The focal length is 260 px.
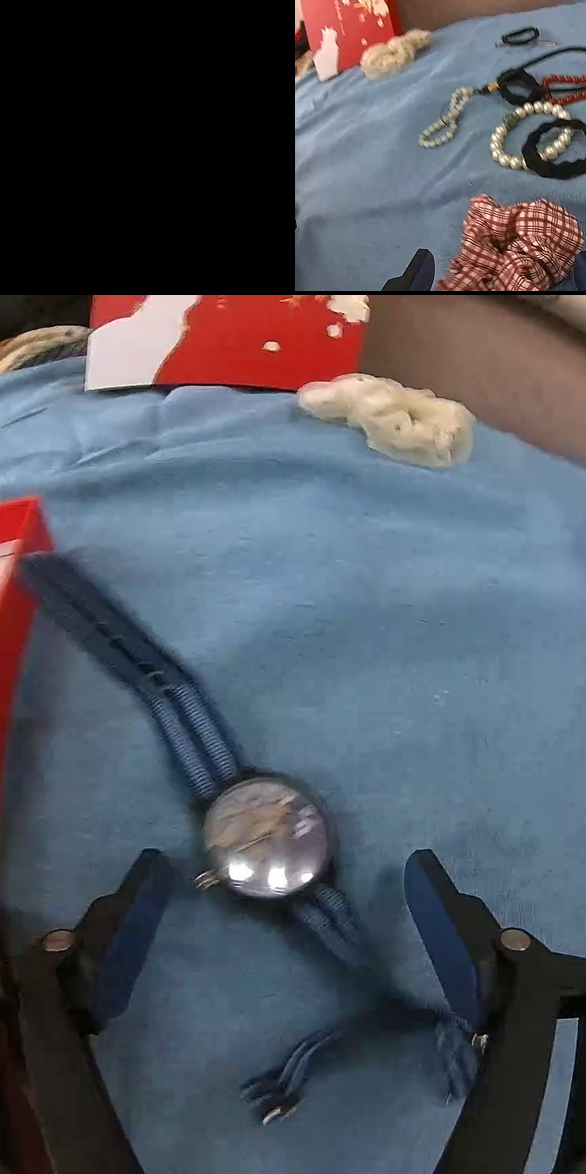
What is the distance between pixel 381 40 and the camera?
482 mm

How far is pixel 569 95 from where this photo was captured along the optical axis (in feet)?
0.671

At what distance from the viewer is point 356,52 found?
512 mm

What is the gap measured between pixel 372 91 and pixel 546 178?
29.7 cm

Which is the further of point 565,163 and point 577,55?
point 577,55

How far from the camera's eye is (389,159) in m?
0.246

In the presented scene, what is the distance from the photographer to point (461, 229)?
16.1 centimetres

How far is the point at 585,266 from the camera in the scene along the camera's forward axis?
3.14 inches

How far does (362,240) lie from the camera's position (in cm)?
19.2

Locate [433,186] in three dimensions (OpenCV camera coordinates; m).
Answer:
(-0.006, 0.031, 0.199)

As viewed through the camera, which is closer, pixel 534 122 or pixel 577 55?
pixel 534 122

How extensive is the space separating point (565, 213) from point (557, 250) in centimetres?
2.0

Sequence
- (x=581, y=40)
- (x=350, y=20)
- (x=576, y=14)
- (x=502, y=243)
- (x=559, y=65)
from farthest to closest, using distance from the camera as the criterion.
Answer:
1. (x=350, y=20)
2. (x=576, y=14)
3. (x=581, y=40)
4. (x=559, y=65)
5. (x=502, y=243)

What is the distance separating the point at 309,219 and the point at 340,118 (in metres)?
0.164

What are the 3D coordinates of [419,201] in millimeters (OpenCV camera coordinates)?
(-17, 42, 195)

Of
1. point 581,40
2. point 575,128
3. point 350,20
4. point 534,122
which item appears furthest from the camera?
point 350,20

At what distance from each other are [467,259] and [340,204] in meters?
0.166

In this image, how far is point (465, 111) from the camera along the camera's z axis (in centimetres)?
24.8

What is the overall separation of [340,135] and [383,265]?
209 mm

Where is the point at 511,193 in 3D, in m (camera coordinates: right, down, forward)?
(0.047, 0.031, 0.164)

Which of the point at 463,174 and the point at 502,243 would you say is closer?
the point at 502,243

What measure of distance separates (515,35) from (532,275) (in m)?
0.307

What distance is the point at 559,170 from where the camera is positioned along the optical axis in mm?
155
